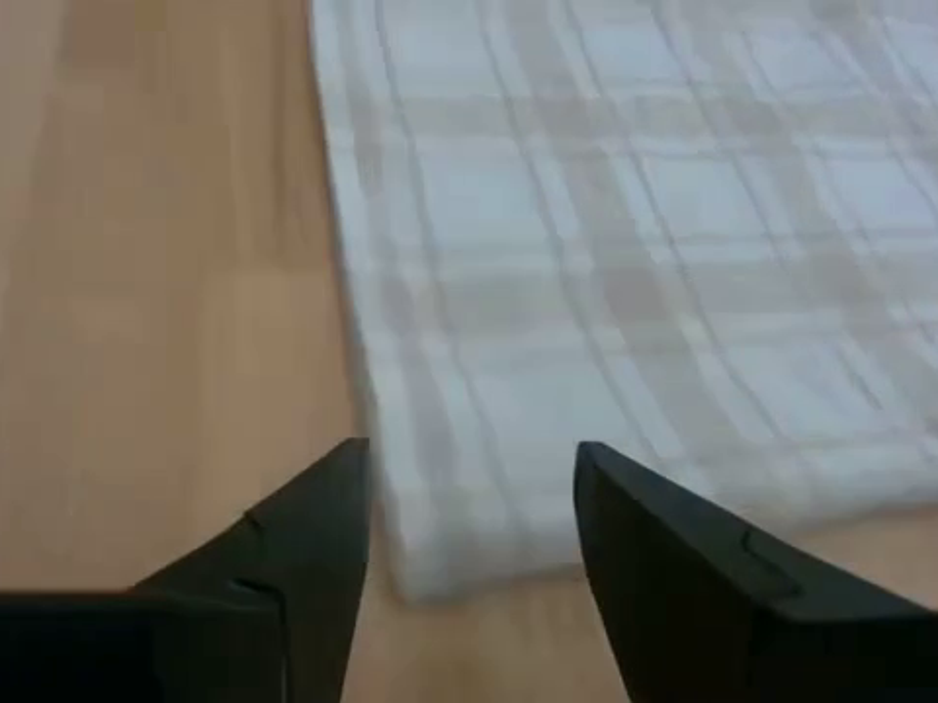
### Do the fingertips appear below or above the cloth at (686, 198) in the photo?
below

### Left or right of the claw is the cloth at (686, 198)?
right

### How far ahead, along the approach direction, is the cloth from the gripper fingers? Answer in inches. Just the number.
4.8

